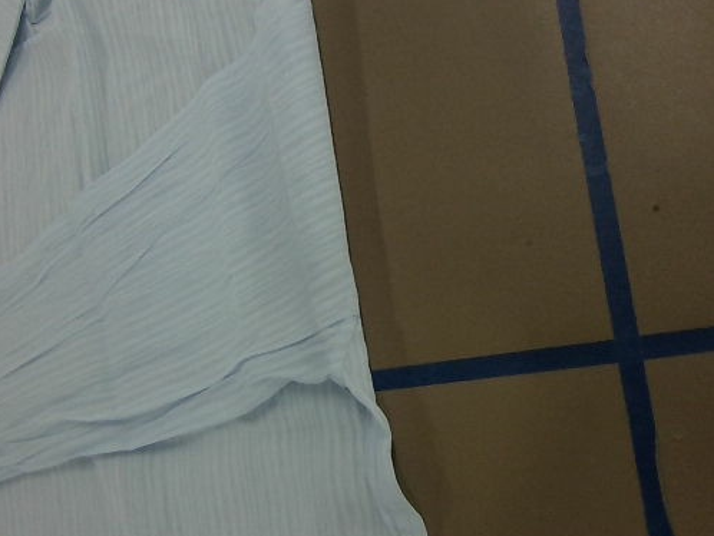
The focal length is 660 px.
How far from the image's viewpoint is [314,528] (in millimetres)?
313

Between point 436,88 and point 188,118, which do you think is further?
point 188,118

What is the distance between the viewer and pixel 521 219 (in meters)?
0.295

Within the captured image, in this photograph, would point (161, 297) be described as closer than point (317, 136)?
No

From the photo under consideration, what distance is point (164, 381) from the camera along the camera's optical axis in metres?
0.348

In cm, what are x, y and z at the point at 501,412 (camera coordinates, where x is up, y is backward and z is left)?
(-6.3, -28.9, -6.3)

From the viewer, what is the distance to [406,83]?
0.323m

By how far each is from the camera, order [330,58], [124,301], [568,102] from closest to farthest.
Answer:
[568,102] < [330,58] < [124,301]

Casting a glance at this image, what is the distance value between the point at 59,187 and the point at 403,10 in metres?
0.222

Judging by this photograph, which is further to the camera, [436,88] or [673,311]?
[436,88]

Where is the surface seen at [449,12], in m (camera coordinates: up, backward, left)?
(0.124, -0.319, -0.045)

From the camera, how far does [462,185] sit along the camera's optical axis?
30.7 centimetres

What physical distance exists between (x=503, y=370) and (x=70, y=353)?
9.28 inches

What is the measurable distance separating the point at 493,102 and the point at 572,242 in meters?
0.076

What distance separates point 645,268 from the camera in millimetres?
274

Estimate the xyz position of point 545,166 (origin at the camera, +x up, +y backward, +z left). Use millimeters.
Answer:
(45, -294, -85)

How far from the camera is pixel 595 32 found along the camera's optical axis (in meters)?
0.292

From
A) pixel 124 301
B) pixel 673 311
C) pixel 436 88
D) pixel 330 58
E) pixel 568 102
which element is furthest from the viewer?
pixel 124 301

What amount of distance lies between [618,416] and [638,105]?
13.3cm

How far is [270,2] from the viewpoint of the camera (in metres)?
0.341

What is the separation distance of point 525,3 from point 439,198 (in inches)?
3.93

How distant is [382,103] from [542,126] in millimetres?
80

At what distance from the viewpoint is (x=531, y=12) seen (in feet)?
0.997
